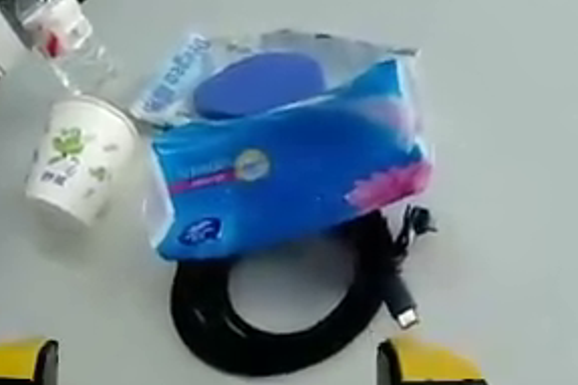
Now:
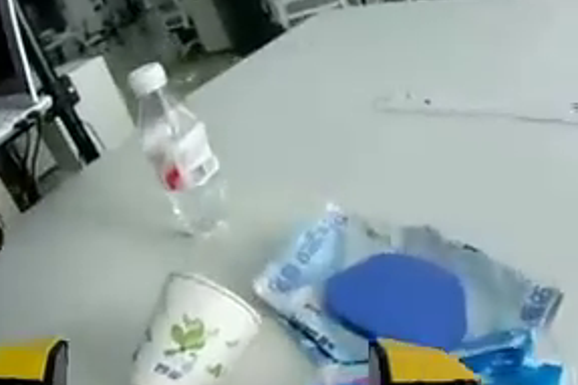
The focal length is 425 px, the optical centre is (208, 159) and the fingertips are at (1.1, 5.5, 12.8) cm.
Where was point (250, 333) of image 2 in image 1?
[128, 141]
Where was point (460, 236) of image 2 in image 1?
[313, 30]
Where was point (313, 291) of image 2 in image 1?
[184, 102]
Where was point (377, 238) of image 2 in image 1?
[239, 51]
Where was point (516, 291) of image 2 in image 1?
[370, 55]
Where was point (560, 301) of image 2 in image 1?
[414, 55]
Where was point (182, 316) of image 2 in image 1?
[60, 129]
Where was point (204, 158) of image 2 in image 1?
[77, 21]
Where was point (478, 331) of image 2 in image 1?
[333, 86]
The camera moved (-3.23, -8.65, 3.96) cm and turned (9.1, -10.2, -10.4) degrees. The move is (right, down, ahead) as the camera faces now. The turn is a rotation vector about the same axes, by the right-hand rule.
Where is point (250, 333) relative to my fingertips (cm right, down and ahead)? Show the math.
Match in image 1: (128, 141)
Lens distortion: too large to triangulate
Depth by eye ≈ 26.1 cm
Right of the camera ≈ 2.7 cm
Down from the camera ≈ 11.4 cm
Offset = (right, down, depth) - fingertips = (2.7, 11.4, 26.1) - (1.1, 5.5, 12.8) = (1.6, 5.9, 13.3) cm
Between the fingers? no
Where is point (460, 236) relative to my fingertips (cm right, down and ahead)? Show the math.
Match in image 1: (313, 30)
Lens distortion: too large to triangulate
Depth by eye ≈ 28.8 cm
Right of the camera ≈ 19.7 cm
Down from the camera ≈ 6.1 cm
Offset = (right, down, depth) - fingertips = (19.7, 6.1, 28.8) - (1.1, 5.5, 12.8) = (18.6, 0.6, 16.0) cm
Between the fingers? no
